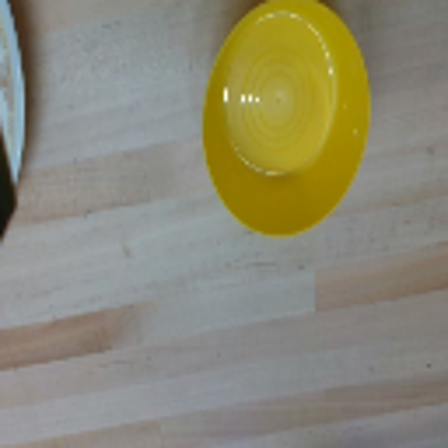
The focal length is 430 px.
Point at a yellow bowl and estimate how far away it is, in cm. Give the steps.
Location: (288, 110)
Opposite edges: (204, 117), (369, 117)
Size in the image = 369 - 204 = 165 px
True size ≈ 11.8 cm
Depth = focal length * true size / size in the image = 430 * 11.8 / 165 = 30.8 cm
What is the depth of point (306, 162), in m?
0.345
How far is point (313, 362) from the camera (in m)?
0.415
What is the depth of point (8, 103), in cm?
32.3
